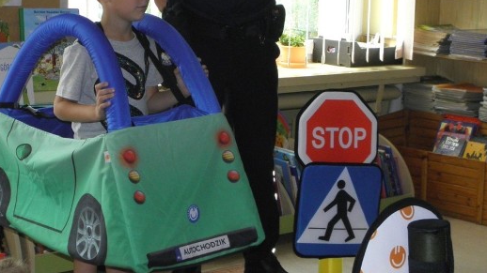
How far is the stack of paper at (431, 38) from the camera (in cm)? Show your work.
Edges: (413, 40), (450, 40)
Actual size ≈ 21.2 cm
Size in the image = 450 - 413 = 37 px
Focal length ≈ 880 px
Distance from the camera = focal length * actual size / size in the image = 880 * 21.2 / 37 = 504.2 cm
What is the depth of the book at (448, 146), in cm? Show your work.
Edges: (434, 144), (466, 144)
Actual size ≈ 17.0 cm
Size in the image = 466 - 434 = 32 px
Distance from the camera = focal length * actual size / size in the image = 880 * 17.0 / 32 = 467.5 cm
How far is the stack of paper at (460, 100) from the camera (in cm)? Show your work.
Edges: (433, 95), (481, 100)
Actual size ≈ 27.5 cm
Size in the image = sqrt((481 - 433)^2 + (100 - 95)^2) = 48 px
Distance from the camera = focal length * actual size / size in the image = 880 * 27.5 / 48 = 504.2 cm
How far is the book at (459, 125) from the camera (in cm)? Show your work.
Edges: (439, 124), (480, 128)
Actual size ≈ 22.3 cm
Size in the image = sqrt((480 - 439)^2 + (128 - 124)^2) = 41 px
Distance from the camera = focal length * actual size / size in the image = 880 * 22.3 / 41 = 478.6 cm
